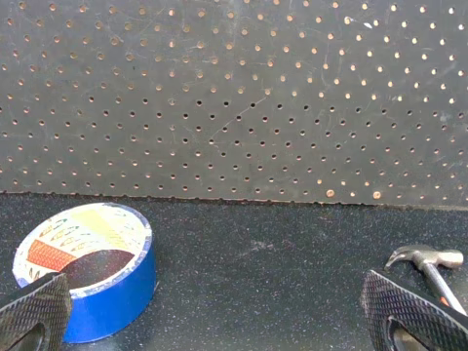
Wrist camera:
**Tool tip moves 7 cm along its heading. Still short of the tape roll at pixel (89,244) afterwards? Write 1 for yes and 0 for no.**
1

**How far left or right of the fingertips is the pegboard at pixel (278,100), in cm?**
5.4 cm right.

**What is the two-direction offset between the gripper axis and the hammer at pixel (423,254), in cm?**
17.5 cm right, 11.3 cm down.

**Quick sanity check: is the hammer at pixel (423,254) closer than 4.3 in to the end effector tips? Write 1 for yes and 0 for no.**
0

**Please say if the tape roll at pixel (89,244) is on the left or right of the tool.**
Left.

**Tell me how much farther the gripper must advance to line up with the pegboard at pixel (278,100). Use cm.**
22.8 cm.

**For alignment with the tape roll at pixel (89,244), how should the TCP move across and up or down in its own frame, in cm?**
11.1 cm left, 10.3 cm down.

